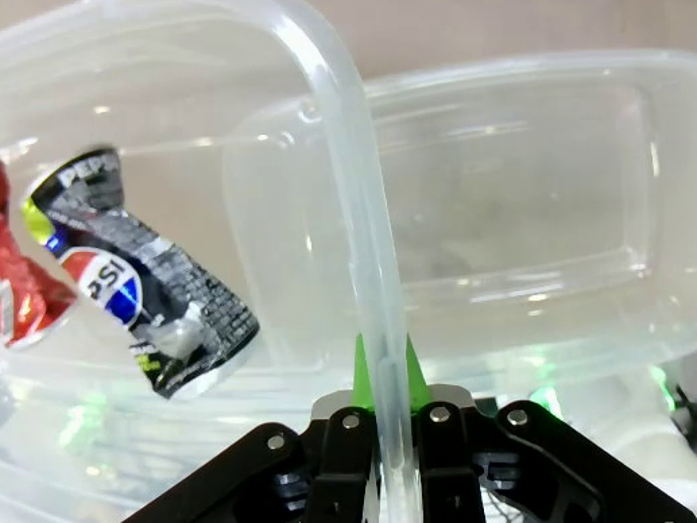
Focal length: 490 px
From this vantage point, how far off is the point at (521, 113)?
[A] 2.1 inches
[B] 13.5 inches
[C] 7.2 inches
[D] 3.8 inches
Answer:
B
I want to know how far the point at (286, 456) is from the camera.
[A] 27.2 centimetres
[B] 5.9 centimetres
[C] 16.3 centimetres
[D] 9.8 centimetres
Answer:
D
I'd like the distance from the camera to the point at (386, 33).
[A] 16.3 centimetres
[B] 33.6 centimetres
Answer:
B
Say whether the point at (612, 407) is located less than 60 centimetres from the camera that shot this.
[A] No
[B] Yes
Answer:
B
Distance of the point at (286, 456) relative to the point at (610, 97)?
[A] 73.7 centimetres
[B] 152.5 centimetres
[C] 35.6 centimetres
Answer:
C
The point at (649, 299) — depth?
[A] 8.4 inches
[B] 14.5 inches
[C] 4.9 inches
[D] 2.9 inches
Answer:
B
